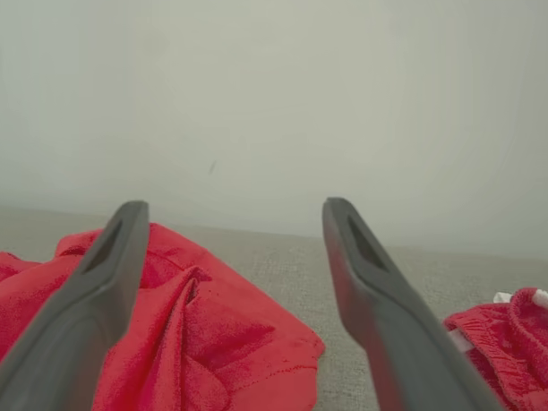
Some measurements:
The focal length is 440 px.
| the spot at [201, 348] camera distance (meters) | 0.237 |
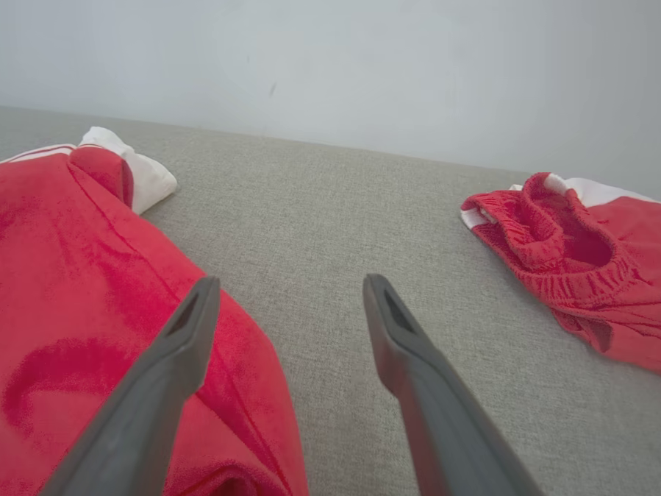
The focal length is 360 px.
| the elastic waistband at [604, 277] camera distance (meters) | 0.199 |
